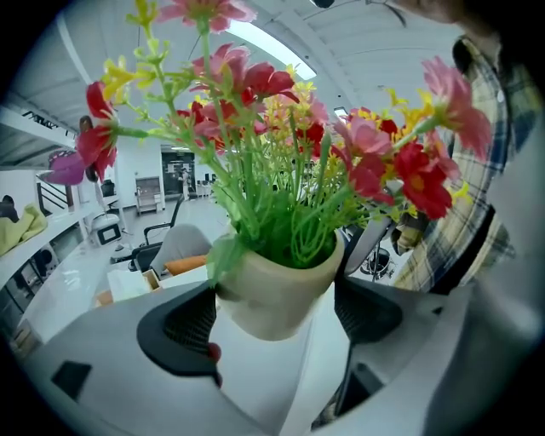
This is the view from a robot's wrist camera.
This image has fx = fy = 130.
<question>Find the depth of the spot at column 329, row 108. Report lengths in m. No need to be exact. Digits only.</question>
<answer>2.5</answer>
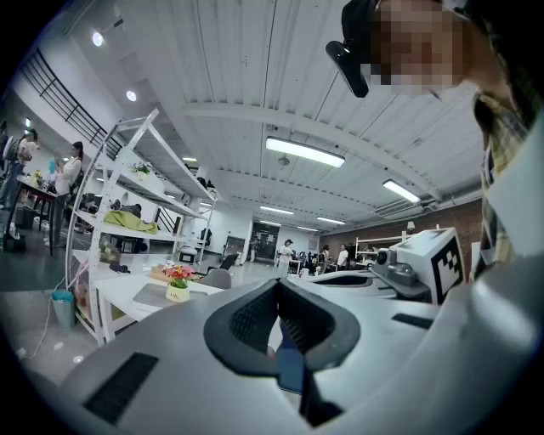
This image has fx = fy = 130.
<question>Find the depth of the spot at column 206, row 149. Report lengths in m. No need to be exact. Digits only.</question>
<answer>2.5</answer>
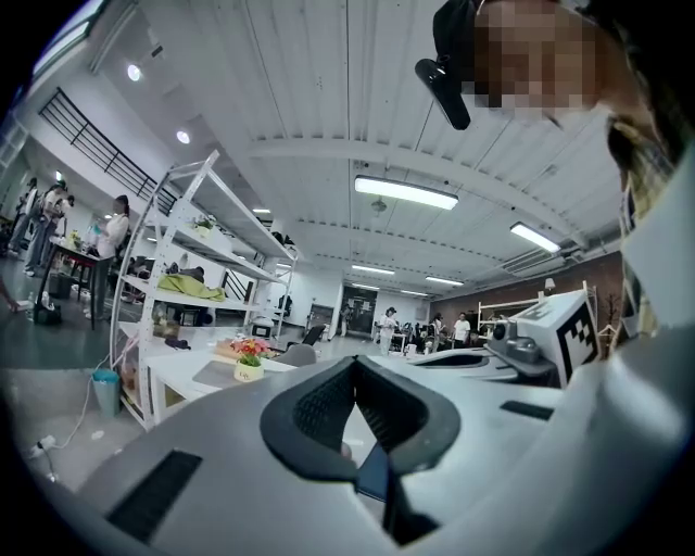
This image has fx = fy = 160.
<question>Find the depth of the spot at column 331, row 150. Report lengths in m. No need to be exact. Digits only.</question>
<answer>1.5</answer>
